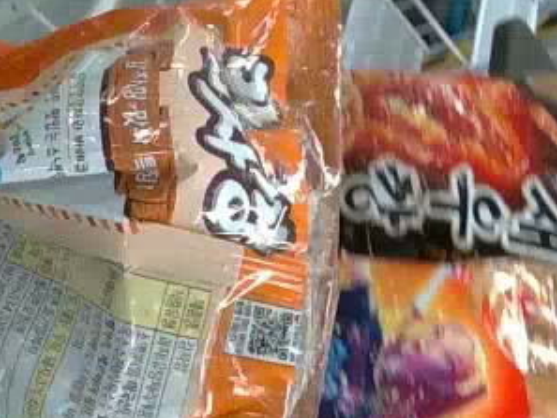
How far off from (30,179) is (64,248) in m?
0.02

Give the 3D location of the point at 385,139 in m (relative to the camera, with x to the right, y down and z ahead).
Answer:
(0.061, -0.041, 0.442)

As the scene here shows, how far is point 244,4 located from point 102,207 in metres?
0.07

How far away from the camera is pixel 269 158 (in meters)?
0.18

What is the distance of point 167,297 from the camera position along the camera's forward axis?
0.16 m

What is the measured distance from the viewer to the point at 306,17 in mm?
210

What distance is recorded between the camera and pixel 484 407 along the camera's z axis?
1.173 ft

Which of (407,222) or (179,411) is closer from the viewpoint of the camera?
(179,411)

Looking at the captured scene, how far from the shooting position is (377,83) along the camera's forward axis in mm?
463

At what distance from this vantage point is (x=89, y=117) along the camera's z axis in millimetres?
164

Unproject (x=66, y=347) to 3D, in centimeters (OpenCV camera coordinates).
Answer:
(-4.7, 3.1, 16.1)

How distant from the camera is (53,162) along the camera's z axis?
0.530 feet

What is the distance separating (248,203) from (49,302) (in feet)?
0.17

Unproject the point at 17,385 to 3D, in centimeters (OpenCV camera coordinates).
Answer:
(-5.9, 4.0, 16.2)

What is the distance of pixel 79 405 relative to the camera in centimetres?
16.0

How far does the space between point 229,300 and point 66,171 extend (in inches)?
1.85

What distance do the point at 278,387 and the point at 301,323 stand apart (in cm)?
1.6

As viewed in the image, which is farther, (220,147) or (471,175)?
(471,175)

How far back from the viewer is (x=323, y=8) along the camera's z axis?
0.21 meters
